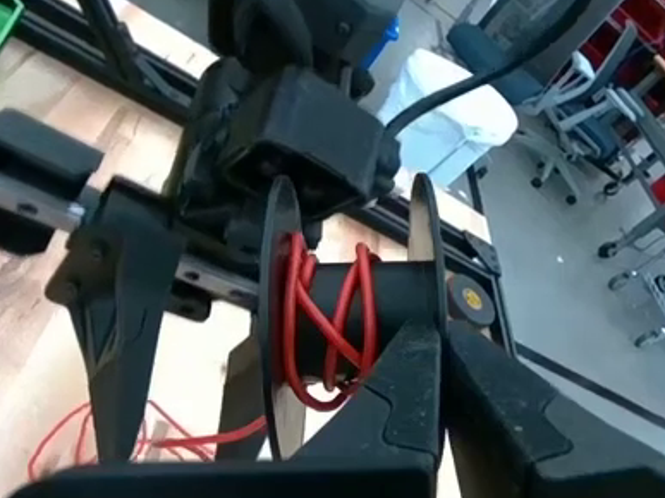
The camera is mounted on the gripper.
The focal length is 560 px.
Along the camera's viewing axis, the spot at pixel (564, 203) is 3596 mm out.
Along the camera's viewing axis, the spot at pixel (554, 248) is 3012 mm out.
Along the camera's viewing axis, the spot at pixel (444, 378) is 87 mm out.
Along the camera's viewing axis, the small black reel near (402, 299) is 121 mm out.
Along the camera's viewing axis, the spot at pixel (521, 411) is 67 mm out.
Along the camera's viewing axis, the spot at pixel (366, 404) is 69 mm out.
